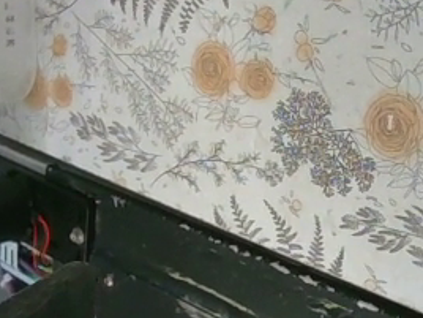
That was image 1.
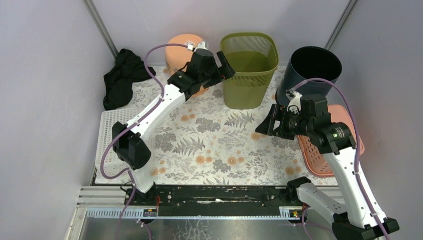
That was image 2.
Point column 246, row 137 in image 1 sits 48.3 cm from the camera.
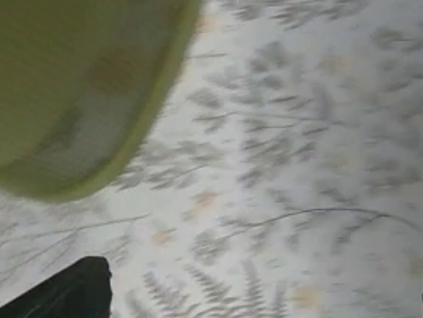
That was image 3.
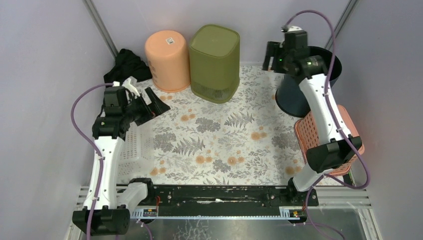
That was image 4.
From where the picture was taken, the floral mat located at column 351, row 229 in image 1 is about 43.7 cm away.
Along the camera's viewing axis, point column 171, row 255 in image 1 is 54.8 cm out.
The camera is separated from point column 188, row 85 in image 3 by 49.7 cm.
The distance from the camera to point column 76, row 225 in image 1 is 61.1 cm.
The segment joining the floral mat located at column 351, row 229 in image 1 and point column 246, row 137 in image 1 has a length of 10.1 cm.
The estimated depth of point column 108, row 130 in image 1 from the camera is 57.9 cm.
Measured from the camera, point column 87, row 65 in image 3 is 40.0 cm away.
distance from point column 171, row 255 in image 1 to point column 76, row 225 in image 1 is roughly 10.9 cm
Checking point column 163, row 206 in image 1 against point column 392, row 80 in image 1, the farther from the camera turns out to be point column 163, row 206 in image 1.
